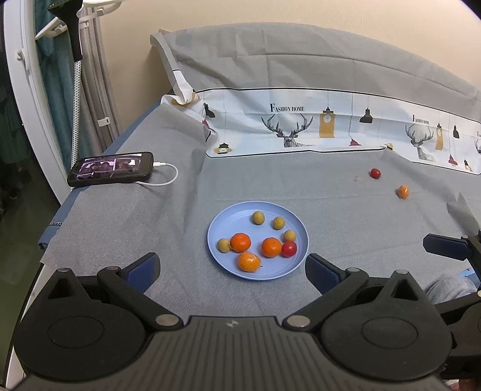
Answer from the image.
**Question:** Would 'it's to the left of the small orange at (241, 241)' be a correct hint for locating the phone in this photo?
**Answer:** yes

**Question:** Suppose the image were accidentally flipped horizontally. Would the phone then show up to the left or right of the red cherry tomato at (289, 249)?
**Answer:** right

